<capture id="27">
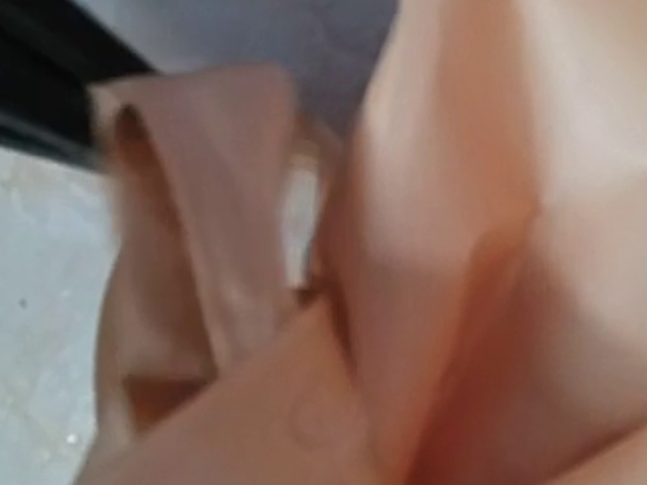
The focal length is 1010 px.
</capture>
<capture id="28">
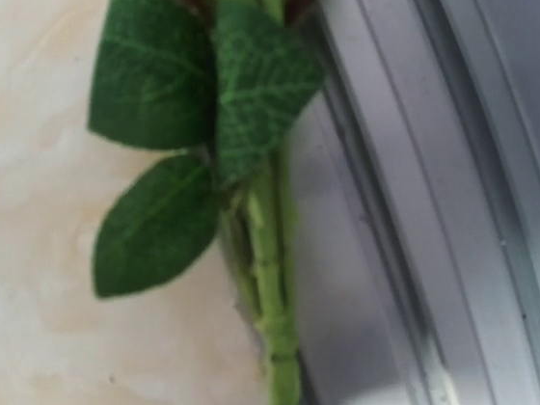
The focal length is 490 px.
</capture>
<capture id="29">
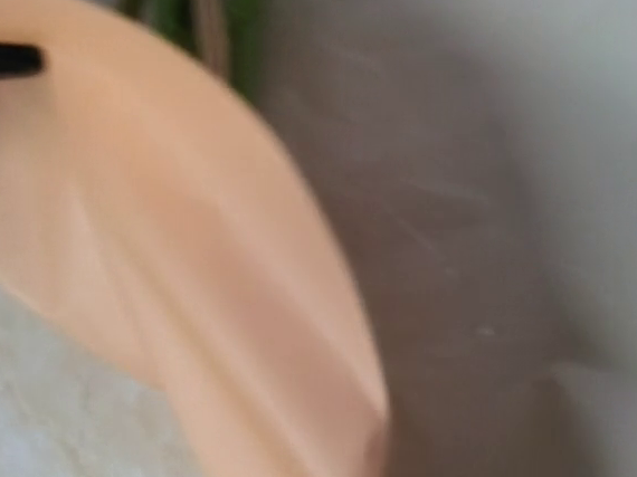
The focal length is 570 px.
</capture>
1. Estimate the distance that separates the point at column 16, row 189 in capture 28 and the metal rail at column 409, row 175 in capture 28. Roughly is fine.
8 cm
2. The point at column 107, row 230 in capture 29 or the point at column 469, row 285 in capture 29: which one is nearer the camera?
The point at column 469, row 285 in capture 29
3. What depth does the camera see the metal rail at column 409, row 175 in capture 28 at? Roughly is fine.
10 cm
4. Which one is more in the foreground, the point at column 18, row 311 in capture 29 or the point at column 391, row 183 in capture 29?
The point at column 391, row 183 in capture 29
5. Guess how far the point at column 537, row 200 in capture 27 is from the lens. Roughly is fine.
14 cm
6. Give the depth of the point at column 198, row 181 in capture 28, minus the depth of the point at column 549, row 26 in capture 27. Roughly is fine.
-5 cm
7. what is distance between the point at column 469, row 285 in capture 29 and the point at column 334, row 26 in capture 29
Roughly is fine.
6 cm
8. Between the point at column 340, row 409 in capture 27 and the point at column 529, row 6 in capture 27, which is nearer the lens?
The point at column 340, row 409 in capture 27
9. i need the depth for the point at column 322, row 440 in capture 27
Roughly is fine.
11 cm
